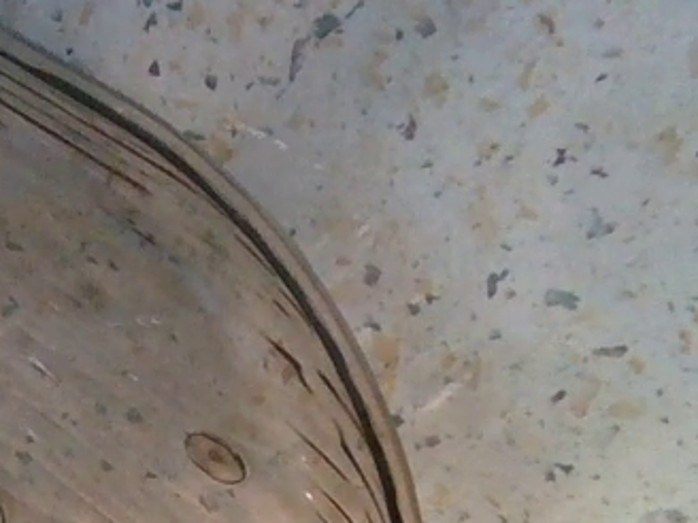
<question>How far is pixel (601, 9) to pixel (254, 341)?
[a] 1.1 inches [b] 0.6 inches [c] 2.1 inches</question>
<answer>c</answer>
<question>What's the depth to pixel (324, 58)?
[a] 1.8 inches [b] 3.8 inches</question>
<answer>b</answer>
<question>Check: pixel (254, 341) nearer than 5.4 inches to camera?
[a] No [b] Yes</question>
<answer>b</answer>
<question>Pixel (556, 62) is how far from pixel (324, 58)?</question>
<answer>1.0 inches</answer>
